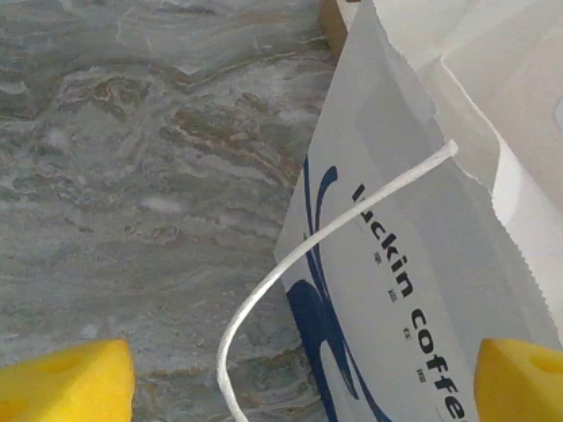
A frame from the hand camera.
Measure how far the surface at (50, 35) and the surface at (359, 405) are from each other.
A) 29.4 inches B) 5.7 inches C) 17.0 inches D) 9.9 inches
C) 17.0 inches
Judge whether the surface at (332, 12) lies more than 10 inches away from the camera.
A) Yes B) No
A) Yes
depth check: the surface at (443, 89) vs the surface at (290, 184), which is farther
A) the surface at (443, 89) B) the surface at (290, 184)
B) the surface at (290, 184)
Looking at this photo, is the surface at (131, 188) farther from the camera than the surface at (359, 405)?
A) No B) Yes
B) Yes
Which is farther away in this picture, the surface at (50, 35) or the surface at (99, 392)?
A) the surface at (99, 392) B) the surface at (50, 35)
B) the surface at (50, 35)
